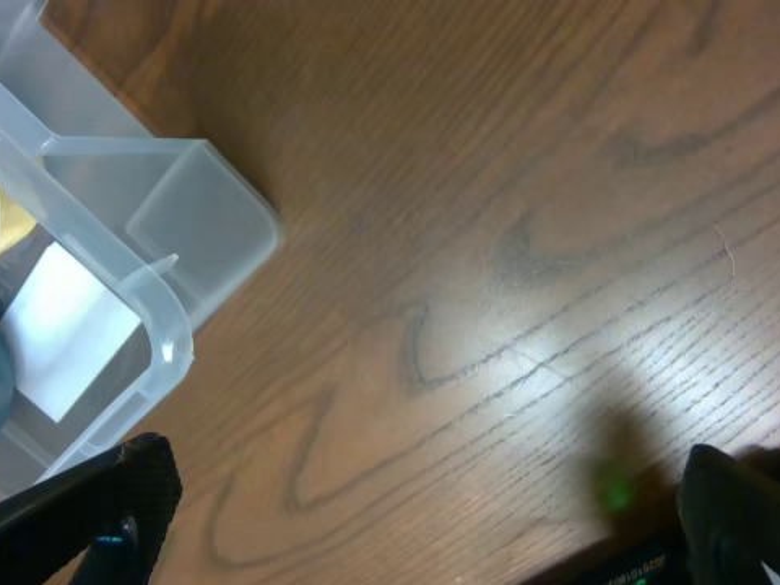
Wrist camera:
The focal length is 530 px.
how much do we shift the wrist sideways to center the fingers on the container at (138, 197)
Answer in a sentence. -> I need to move sideways to line up with the container at (138, 197), and the move is 16.0 centimeters left.
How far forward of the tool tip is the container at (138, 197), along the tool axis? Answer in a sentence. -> The gripper's remaining advance to be level with the container at (138, 197) is 21.7 centimeters.
